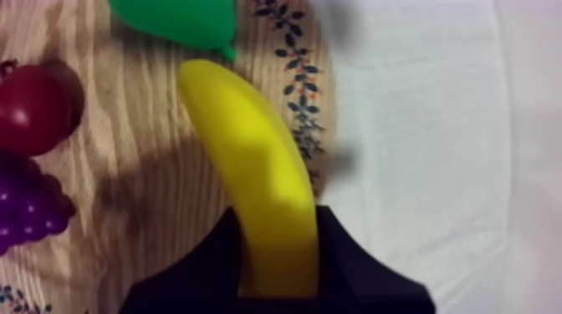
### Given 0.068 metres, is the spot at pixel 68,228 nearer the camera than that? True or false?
false

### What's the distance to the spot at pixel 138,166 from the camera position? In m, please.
0.173 metres

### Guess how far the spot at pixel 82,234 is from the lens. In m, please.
0.167 metres

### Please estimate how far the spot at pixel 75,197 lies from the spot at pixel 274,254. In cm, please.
13.4 centimetres

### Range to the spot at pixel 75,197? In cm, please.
16.3 centimetres

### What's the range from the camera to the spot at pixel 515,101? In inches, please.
11.0 inches

